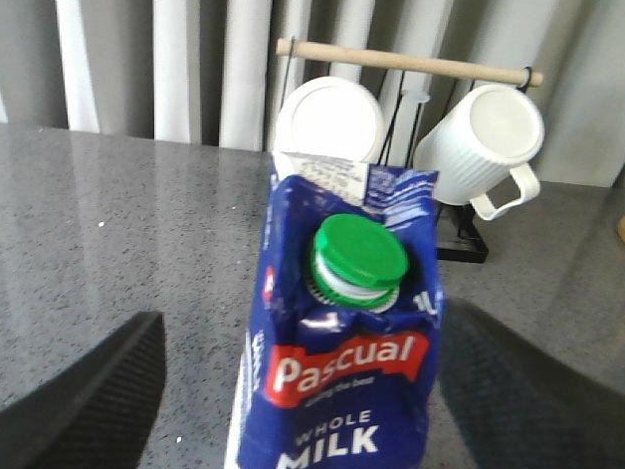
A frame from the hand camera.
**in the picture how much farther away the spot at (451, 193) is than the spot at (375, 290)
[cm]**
I'd say 31.3 cm.

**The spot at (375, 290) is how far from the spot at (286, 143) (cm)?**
25.1 cm or so.

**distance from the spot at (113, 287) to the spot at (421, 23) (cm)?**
Looks like 42.4 cm.

